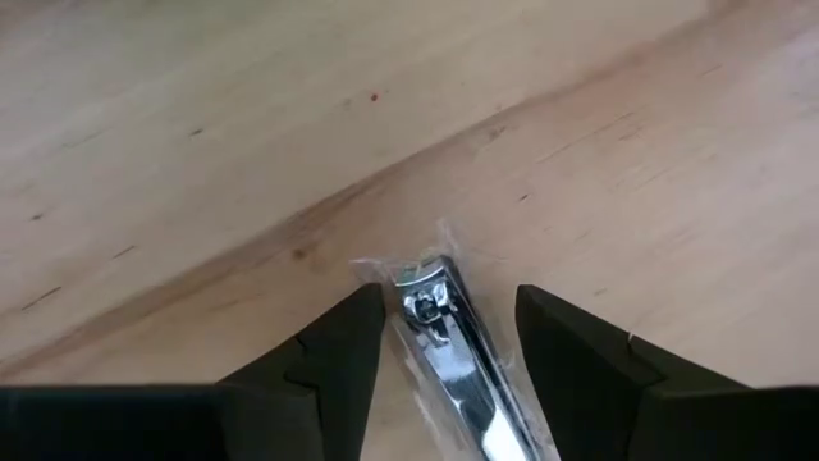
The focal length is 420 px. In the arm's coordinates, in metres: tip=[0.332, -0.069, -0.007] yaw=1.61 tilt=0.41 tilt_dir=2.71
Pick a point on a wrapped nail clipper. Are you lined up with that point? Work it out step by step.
Wrapped nail clipper: at (447, 346)
Where the gripper would land: (451, 306)
Offset right in the image ≈ -0.001 m
Offset up in the image ≈ -0.010 m
Image right, in the arm's axes = (cos(yaw), sin(yaw)) = (cos(1.61), sin(1.61)) = (-0.039, 0.999)
Image up, in the arm's axes = (-sin(yaw), cos(yaw)) = (-0.999, -0.039)
Move = offset right * image right + offset up * image up = -0.001 * (-0.039, 0.999) + (-0.010) * (-0.999, -0.039) = (0.010, -0.001) m
New position = tip + move = (0.332, -0.069) + (0.010, -0.001) = (0.342, -0.070) m
Length of the move = sqrt(0.010^2 + (-0.001)^2) = 0.010 m
Lined up (within 0.02 m)? 0.010 < 0.02, so yes
